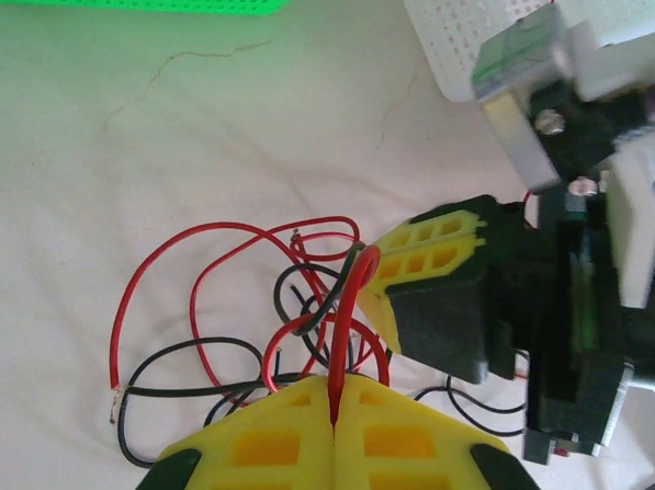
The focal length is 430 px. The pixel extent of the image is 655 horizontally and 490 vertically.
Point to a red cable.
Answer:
(341, 338)

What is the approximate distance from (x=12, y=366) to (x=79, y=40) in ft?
0.619

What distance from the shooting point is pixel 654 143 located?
0.321ft

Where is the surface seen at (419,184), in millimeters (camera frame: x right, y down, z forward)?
(72, -47, 339)

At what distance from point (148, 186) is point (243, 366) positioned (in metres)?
0.125

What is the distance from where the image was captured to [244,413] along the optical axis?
75mm

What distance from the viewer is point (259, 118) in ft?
0.961

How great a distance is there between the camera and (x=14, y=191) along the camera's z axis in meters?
0.233

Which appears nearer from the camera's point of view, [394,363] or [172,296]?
[172,296]

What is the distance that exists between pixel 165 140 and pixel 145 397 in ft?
0.503

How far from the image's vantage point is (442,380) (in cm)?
32.6

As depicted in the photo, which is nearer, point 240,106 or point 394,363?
point 240,106

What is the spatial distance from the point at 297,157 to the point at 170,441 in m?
0.195

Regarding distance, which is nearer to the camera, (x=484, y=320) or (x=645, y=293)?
(x=645, y=293)

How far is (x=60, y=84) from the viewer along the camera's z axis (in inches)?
9.72

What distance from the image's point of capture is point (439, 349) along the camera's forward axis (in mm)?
165

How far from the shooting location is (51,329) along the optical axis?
0.762 feet

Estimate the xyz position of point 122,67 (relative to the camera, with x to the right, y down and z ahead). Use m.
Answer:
(-0.126, -0.109, 0.261)
